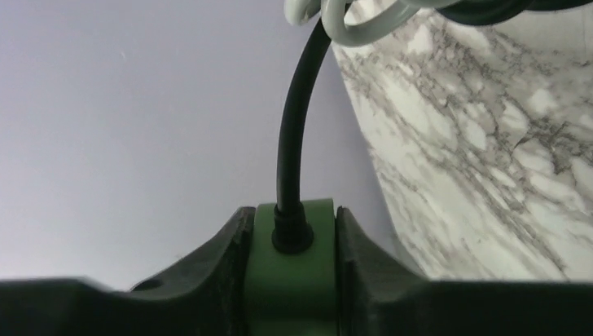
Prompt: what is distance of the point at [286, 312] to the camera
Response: Roughly 100 mm.

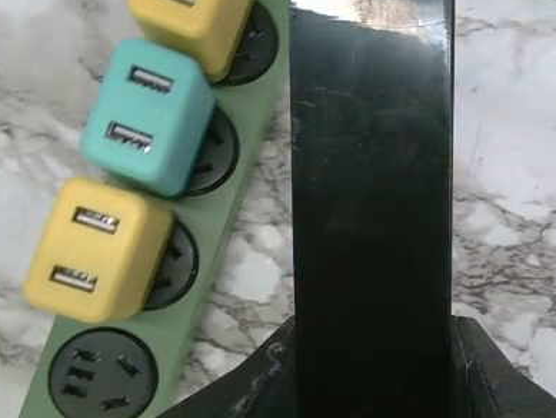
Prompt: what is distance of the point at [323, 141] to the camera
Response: Roughly 121 mm.

